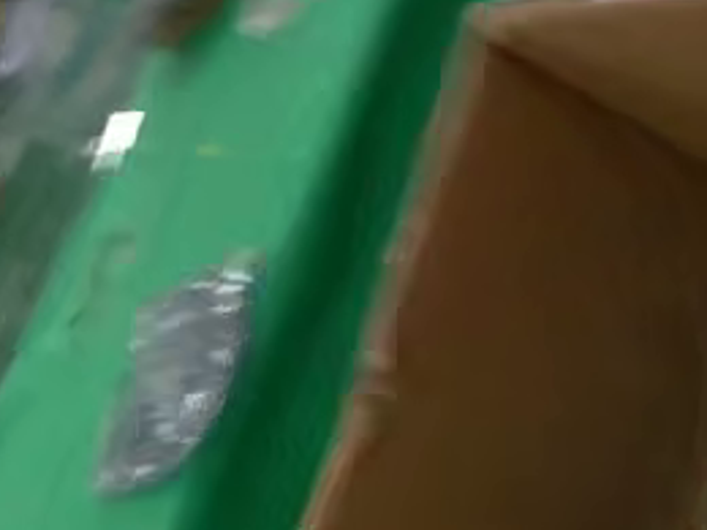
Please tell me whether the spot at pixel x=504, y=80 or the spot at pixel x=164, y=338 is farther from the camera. The spot at pixel x=164, y=338, it's more distant.
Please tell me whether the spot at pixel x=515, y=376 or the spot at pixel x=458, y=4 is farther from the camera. The spot at pixel x=458, y=4, it's more distant.
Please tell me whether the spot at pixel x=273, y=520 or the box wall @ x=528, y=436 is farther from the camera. The spot at pixel x=273, y=520, it's more distant.
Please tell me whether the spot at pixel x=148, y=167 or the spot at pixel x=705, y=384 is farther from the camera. The spot at pixel x=148, y=167, it's more distant.
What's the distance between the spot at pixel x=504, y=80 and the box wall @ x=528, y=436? I get 10.9 cm.
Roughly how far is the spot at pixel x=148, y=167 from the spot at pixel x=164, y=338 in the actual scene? Straight line: 30.1 cm.
